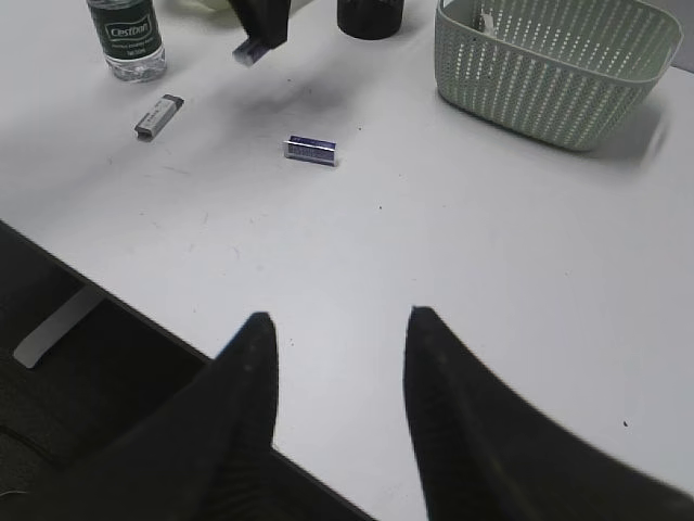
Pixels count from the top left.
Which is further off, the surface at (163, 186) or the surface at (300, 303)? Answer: The surface at (163, 186) sits farther back.
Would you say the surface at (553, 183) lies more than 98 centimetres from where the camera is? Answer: No
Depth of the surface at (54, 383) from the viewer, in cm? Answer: 105.9 centimetres.
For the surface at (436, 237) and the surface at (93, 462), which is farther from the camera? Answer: That's the surface at (436, 237).
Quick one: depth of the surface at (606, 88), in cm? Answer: About 42.9 centimetres from the camera.
